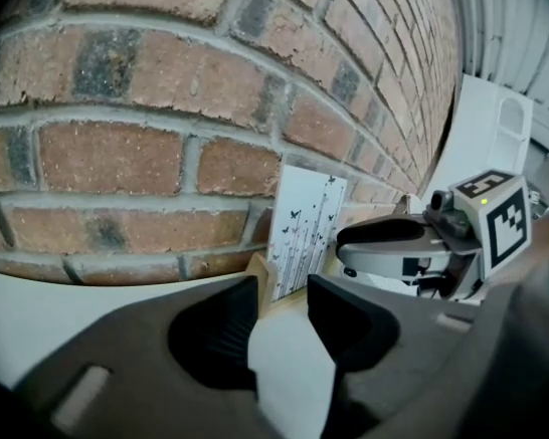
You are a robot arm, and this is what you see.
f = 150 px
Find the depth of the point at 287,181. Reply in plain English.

Around 10.2 centimetres.

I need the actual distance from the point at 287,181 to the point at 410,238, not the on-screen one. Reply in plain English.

~12.7 centimetres

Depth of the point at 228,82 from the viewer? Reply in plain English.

Close to 7.5 centimetres.

